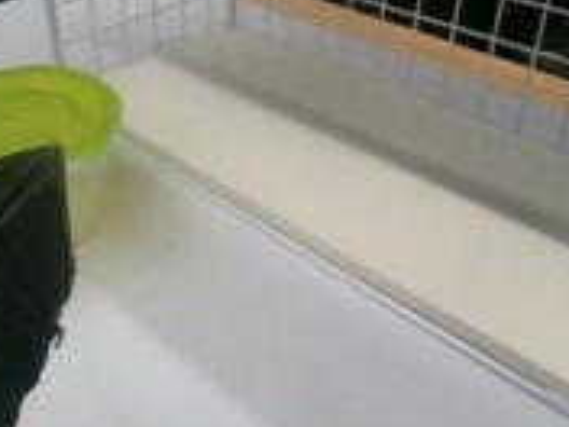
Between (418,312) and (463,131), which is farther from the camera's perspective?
(463,131)

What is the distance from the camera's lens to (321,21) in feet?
1.837

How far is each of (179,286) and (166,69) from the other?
201mm

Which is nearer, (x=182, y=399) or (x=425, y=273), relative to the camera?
(x=182, y=399)

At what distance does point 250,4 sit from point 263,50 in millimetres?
96

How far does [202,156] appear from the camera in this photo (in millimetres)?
387

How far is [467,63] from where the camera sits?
53.0 cm

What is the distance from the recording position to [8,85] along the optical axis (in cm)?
34.7

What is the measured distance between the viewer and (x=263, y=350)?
11.65 inches

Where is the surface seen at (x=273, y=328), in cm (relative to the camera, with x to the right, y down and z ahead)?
(-0.5, 4.9, 30.6)

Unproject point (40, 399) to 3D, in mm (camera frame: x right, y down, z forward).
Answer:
(-93, 70, 272)

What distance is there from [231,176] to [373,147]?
0.277 feet

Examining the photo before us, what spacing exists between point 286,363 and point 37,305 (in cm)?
21.3

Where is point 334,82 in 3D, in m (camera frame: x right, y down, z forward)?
(0.033, -0.088, 0.466)

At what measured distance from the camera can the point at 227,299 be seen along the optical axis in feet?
1.048

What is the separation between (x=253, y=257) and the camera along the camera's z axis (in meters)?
0.343

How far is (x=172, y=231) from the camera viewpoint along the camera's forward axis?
0.356m

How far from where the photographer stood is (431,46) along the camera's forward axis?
54.2cm

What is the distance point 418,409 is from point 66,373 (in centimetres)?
13.8

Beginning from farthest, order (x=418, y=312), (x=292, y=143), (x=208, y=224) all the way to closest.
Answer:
(x=292, y=143), (x=208, y=224), (x=418, y=312)

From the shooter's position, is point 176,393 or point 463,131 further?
point 463,131

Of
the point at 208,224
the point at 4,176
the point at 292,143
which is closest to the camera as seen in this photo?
the point at 4,176

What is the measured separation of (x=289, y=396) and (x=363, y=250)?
0.081m
